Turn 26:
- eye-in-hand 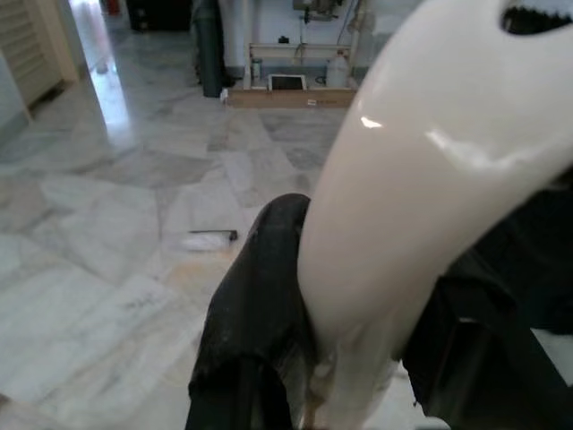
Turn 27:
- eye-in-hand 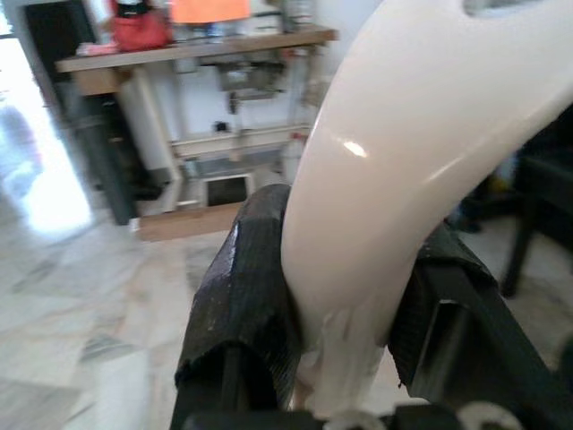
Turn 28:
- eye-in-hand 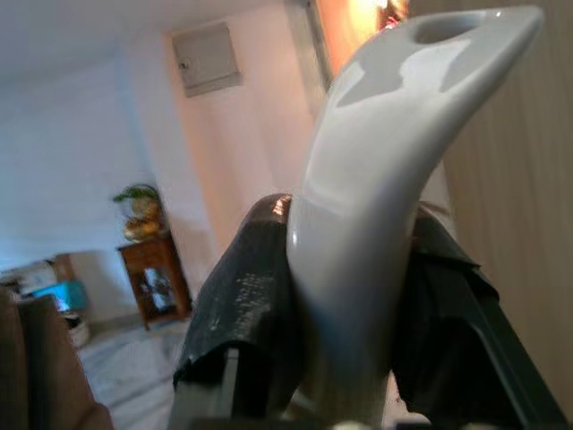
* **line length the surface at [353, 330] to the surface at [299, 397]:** 1.9cm
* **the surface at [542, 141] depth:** 84.8cm
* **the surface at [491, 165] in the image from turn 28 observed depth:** 86.0cm
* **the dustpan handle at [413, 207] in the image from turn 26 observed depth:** 7.0cm
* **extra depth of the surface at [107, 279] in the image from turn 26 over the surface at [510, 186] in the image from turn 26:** 98.0cm
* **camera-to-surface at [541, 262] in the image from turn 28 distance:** 88.2cm
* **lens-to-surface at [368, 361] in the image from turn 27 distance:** 7.3cm
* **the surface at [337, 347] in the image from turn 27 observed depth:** 6.7cm
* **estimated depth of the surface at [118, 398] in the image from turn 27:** 90.5cm
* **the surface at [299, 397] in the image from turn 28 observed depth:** 6.8cm
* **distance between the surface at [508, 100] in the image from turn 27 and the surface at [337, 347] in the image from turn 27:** 5.1cm
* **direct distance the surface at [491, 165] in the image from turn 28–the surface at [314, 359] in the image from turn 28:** 94.0cm
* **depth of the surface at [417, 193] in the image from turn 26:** 7.0cm
